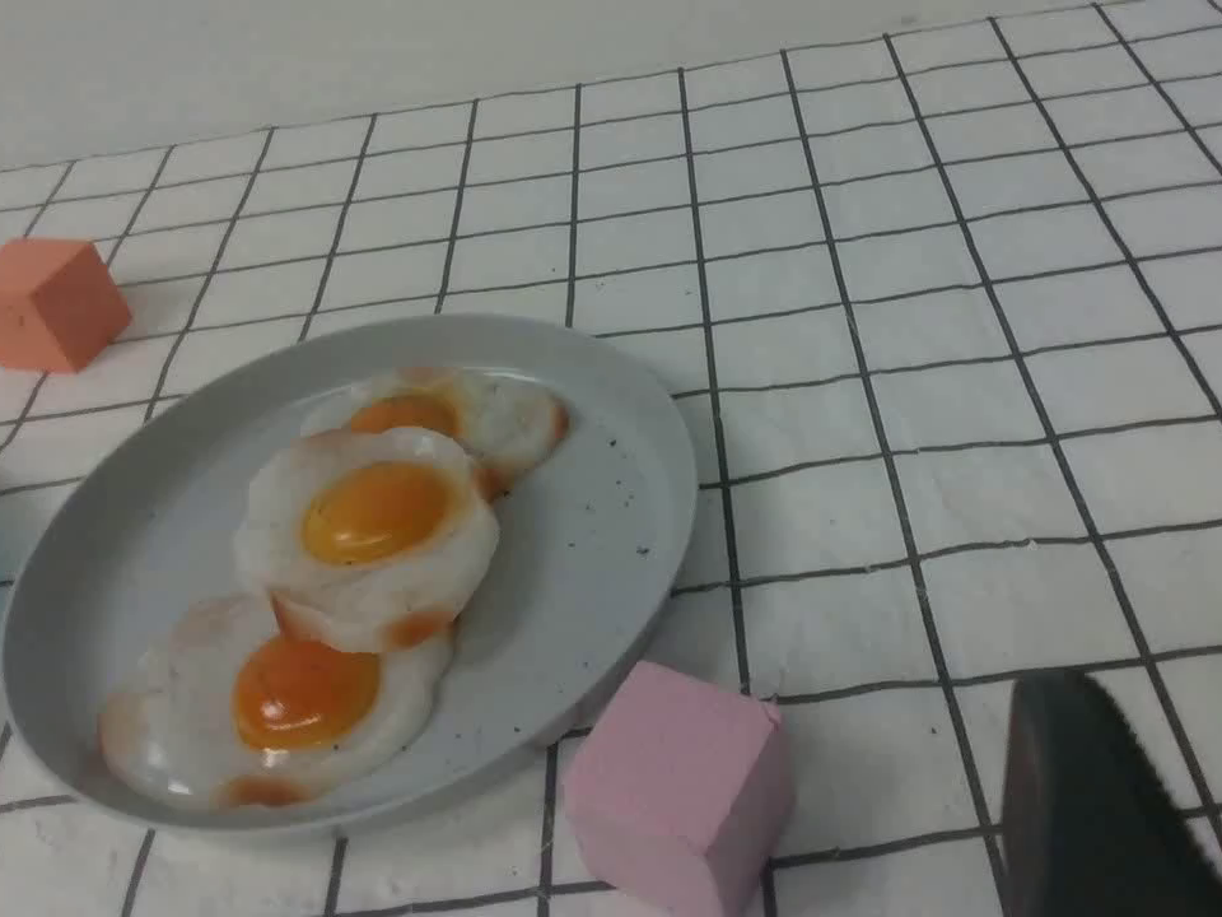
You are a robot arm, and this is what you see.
estimated width of one of the eggs: 7.4 centimetres.
the pink cube depth estimate: 22.7 centimetres.
